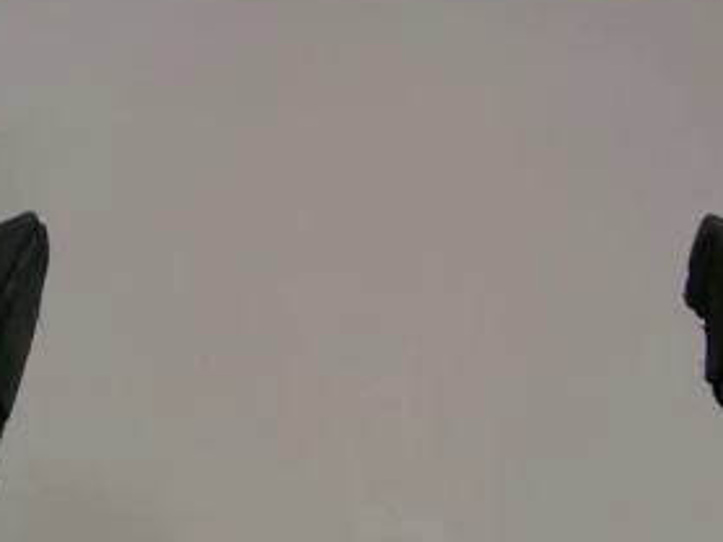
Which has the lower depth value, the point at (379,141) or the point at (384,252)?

The point at (384,252).

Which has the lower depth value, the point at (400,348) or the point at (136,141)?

The point at (400,348).

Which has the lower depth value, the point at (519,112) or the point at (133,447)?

The point at (133,447).

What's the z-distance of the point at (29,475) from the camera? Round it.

~32 cm.

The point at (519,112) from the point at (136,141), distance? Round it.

~22 cm.

